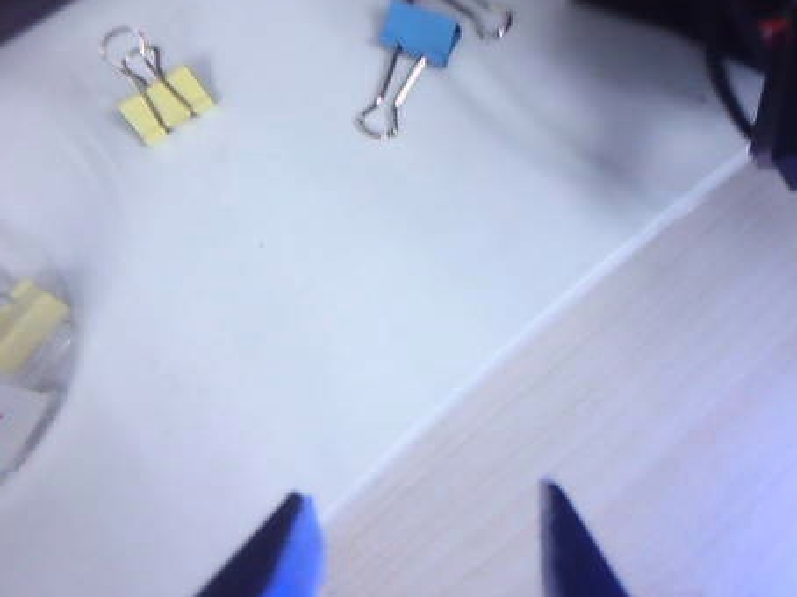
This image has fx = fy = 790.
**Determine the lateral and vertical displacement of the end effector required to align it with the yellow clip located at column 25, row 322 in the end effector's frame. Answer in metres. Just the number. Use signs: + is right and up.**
(-0.130, -0.064)

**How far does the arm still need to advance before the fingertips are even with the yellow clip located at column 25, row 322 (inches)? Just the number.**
4.6

